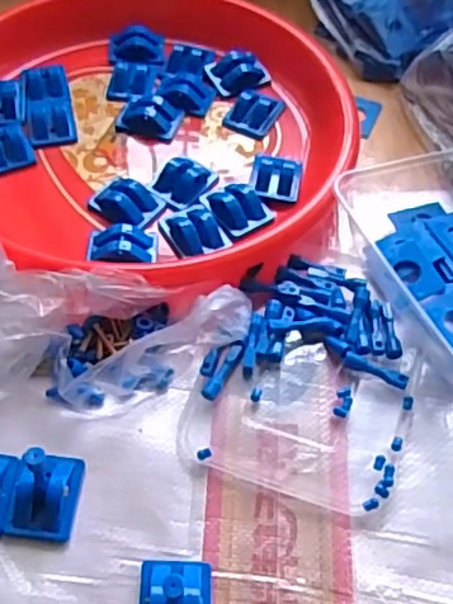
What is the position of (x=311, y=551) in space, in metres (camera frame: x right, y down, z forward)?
(0.042, 0.124, 0.363)

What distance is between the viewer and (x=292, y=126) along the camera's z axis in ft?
1.843

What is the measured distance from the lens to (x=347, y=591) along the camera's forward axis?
35.2cm

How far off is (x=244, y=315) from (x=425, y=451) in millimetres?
125

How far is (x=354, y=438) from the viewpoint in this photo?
402mm

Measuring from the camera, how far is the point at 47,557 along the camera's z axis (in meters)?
0.353

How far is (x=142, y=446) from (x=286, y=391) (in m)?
0.087

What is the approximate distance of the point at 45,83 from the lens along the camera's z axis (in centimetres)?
56.0

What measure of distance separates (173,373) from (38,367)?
0.249 ft

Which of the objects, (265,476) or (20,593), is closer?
(20,593)

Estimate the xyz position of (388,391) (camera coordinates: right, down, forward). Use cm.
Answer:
(9.1, 5.1, 41.8)

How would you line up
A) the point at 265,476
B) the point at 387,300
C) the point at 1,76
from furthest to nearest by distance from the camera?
the point at 1,76 → the point at 387,300 → the point at 265,476

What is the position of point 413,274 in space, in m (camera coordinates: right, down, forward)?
(0.116, -0.017, 0.466)

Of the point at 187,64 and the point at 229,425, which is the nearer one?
the point at 229,425

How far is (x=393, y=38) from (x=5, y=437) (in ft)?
1.390

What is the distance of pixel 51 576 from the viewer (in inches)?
13.66

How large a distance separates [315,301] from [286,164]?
114mm

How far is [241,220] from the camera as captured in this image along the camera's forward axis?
0.485 metres

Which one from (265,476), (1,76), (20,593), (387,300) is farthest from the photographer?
(1,76)

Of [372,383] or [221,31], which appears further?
[221,31]

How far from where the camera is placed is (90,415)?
403 mm

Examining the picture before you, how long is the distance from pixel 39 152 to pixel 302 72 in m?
0.205

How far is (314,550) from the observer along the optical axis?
364mm
